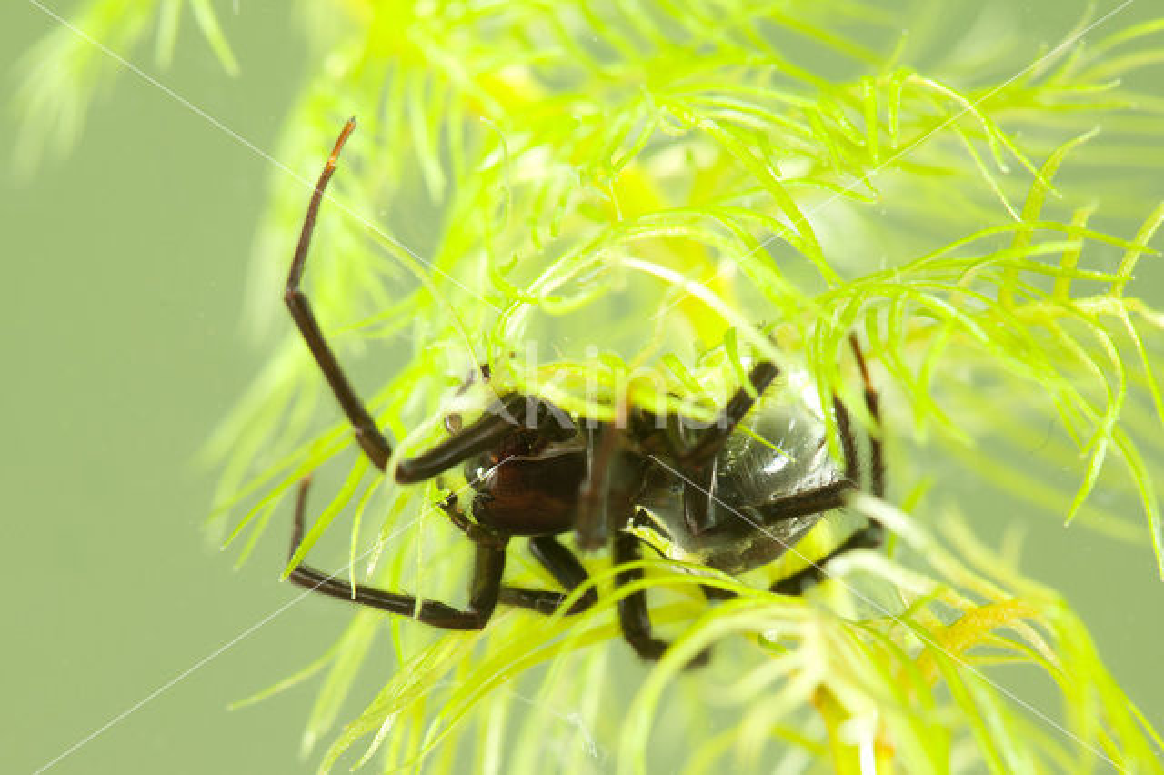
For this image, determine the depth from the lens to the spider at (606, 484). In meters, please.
0.061
